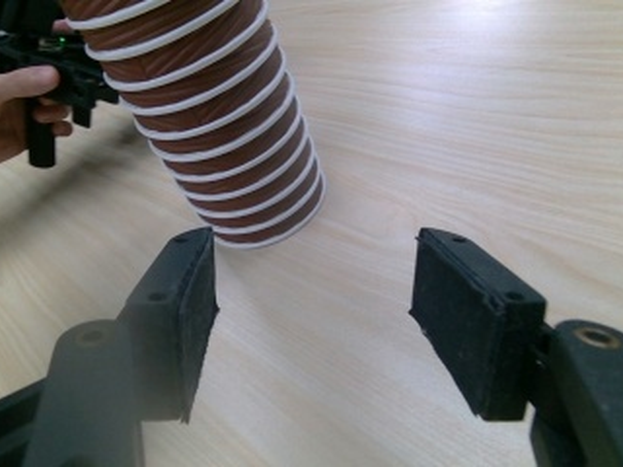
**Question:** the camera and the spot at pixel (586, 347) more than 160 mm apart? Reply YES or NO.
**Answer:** NO

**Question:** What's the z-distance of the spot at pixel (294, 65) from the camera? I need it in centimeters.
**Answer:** Around 40.7 cm

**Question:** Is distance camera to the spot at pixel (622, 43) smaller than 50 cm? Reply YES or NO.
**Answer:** YES

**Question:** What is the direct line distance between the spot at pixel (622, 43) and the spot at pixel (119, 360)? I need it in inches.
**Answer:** Around 14.2 in

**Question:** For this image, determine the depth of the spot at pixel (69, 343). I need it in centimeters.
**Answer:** Around 6.4 cm

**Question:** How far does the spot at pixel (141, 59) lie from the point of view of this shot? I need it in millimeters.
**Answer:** Around 171 mm

